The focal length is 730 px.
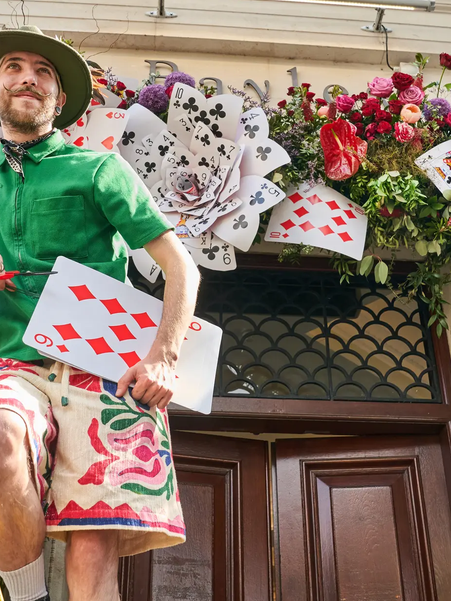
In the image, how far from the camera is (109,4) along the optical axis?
437cm

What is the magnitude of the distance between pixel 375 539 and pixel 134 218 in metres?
1.96

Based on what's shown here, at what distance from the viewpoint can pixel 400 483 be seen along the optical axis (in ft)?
11.0

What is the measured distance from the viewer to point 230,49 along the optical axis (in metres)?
4.21

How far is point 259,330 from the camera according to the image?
356cm

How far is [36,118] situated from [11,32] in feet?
0.95

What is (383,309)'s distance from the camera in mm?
3724

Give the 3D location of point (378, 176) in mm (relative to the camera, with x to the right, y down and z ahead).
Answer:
(700, -568, 3350)

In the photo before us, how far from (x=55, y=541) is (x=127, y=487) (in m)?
0.73

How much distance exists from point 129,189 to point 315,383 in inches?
65.3

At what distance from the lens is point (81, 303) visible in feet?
6.37

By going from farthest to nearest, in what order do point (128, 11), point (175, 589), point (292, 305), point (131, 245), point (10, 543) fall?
point (128, 11) → point (292, 305) → point (175, 589) → point (131, 245) → point (10, 543)

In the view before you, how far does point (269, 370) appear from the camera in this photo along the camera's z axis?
11.3ft

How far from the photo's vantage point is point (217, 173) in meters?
3.33

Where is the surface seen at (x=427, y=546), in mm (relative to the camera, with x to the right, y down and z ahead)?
(870, 1056, 3166)

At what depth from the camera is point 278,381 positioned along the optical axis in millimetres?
3423

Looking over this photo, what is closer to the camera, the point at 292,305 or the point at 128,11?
the point at 292,305

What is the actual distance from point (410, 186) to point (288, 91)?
88 cm

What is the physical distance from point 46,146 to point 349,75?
2572mm

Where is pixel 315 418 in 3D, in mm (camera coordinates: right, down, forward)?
(408, 535, 3318)

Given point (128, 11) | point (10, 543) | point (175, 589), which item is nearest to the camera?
point (10, 543)

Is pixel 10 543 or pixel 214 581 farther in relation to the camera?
pixel 214 581

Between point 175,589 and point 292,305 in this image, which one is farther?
point 292,305
